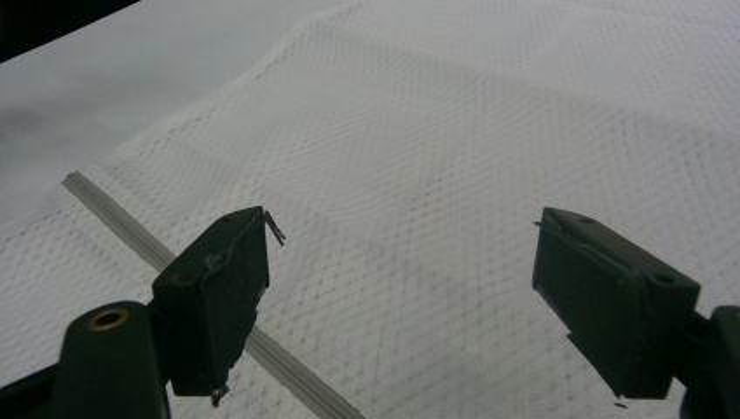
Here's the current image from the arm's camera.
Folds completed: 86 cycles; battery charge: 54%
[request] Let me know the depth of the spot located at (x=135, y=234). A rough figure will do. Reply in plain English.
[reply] The spot located at (x=135, y=234) sits 22 centimeters from the camera.
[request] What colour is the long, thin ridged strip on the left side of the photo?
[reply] Grey
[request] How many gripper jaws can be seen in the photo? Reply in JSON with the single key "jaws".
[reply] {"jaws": 2}
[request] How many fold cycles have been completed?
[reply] 86 fold cycles have been completed.
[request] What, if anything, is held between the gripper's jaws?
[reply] Nothing
